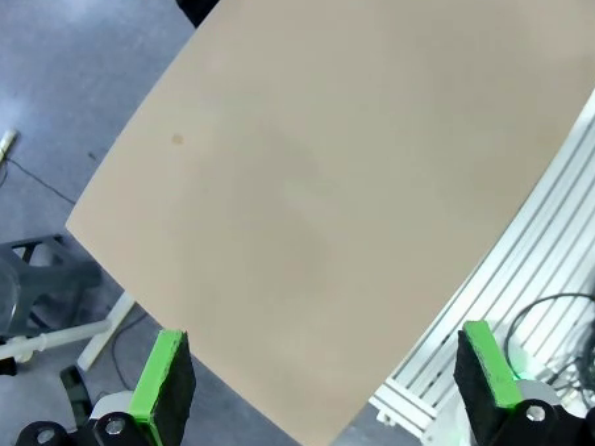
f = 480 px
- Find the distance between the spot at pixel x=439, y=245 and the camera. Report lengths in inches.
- Roughly 26.4 in from the viewpoint.
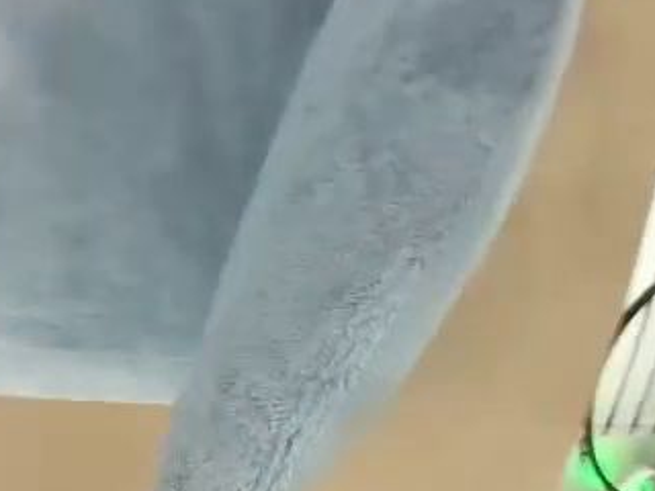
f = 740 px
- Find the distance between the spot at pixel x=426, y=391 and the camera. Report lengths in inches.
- Roughly 11.3 in from the viewpoint.
